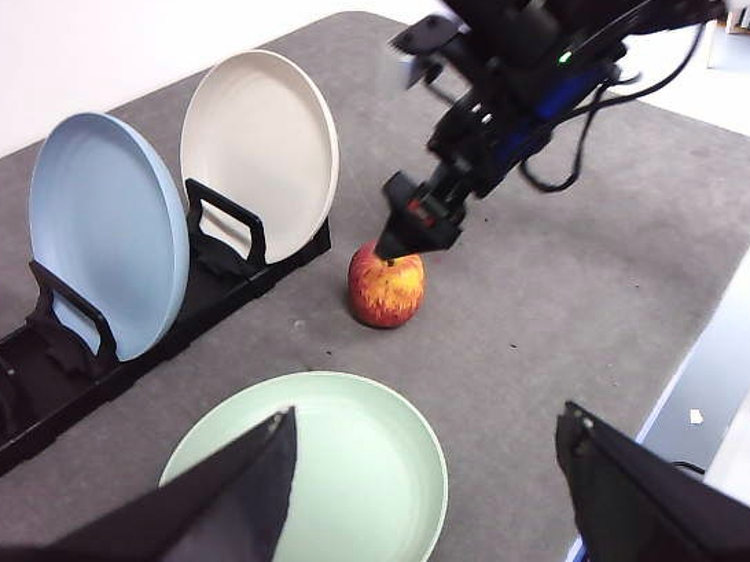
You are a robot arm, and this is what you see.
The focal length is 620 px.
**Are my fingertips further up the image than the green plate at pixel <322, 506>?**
Yes

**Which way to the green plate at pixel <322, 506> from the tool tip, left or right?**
Left

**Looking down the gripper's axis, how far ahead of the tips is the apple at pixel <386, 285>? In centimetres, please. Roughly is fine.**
39 centimetres

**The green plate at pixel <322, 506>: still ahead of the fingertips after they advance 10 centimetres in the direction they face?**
Yes

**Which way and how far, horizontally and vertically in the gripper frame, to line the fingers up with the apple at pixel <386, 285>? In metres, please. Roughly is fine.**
0.04 metres to the left, then 0.10 metres down

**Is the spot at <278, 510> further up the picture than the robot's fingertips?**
No

